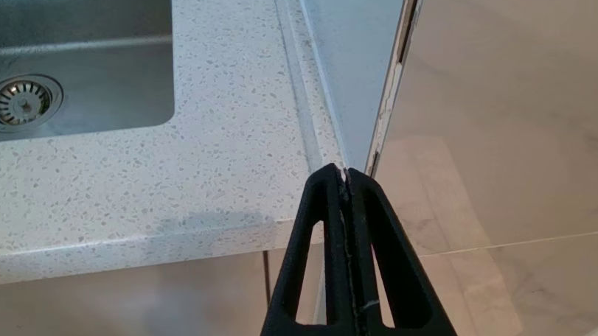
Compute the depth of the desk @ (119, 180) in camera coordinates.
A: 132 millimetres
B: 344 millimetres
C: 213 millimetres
B
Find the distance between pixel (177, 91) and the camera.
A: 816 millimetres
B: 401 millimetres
B
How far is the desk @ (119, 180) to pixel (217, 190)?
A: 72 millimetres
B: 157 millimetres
A
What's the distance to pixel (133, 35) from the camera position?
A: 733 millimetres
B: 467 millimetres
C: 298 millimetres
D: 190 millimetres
A
